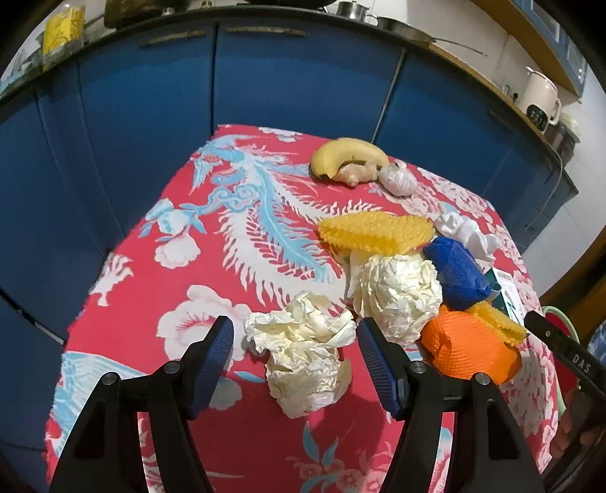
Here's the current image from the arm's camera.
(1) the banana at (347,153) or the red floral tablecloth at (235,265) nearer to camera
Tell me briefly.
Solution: I'd say the red floral tablecloth.
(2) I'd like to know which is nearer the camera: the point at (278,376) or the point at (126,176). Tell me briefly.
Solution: The point at (278,376) is in front.
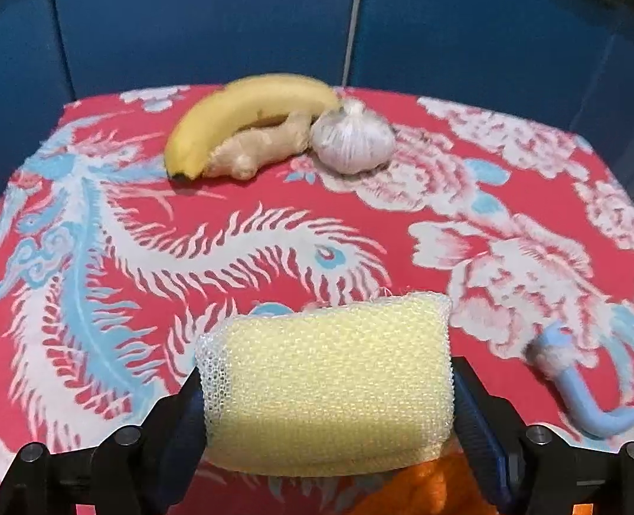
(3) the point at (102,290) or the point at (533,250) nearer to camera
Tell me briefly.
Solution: I'd say the point at (102,290).
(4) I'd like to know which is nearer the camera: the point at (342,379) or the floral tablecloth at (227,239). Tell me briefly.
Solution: The point at (342,379) is in front.
